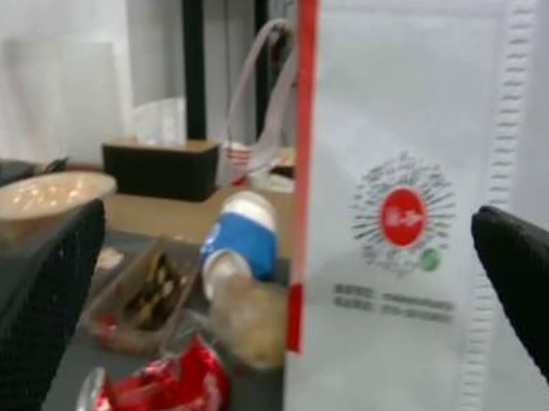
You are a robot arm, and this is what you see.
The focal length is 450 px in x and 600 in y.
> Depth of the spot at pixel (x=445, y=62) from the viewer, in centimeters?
19.5
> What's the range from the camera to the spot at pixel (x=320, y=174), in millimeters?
213
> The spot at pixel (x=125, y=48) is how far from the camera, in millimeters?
954
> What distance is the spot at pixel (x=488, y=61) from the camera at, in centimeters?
19.2
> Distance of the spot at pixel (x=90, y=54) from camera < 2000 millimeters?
Yes
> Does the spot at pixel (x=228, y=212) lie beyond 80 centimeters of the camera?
No
